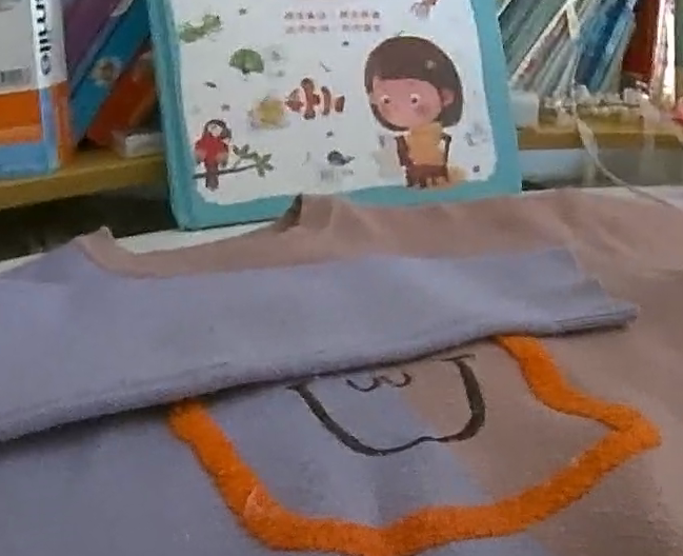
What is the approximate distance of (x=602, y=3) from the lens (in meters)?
0.676

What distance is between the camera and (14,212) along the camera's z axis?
50.0 centimetres

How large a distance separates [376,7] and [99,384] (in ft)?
1.204

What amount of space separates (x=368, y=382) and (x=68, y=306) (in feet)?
0.484

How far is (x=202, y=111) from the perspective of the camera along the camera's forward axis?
48.2 centimetres

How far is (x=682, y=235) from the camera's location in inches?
17.78

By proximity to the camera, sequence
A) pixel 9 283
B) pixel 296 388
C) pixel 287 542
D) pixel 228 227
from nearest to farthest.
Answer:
pixel 287 542 < pixel 296 388 < pixel 9 283 < pixel 228 227

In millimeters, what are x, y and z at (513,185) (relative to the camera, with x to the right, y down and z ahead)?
(123, -70, 560)

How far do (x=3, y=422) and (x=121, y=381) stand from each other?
0.138 feet

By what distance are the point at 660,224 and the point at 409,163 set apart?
16.9 centimetres

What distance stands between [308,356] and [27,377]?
10.0 centimetres

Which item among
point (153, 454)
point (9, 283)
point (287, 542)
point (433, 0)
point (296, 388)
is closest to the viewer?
point (287, 542)

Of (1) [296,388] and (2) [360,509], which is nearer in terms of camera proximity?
(2) [360,509]

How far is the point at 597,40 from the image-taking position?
2.243 ft

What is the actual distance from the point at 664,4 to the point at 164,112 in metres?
0.496

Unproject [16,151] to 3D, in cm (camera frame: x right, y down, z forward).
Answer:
(-20.0, -8.8, 46.5)

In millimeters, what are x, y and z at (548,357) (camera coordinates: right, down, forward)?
(79, 28, 292)

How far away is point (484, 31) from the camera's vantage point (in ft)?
1.817

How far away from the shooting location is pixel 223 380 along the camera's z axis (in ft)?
0.847

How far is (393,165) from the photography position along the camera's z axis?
0.526m

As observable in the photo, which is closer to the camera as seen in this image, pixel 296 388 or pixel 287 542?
pixel 287 542

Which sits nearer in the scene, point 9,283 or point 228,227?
point 9,283

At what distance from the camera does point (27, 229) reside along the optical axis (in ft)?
1.635
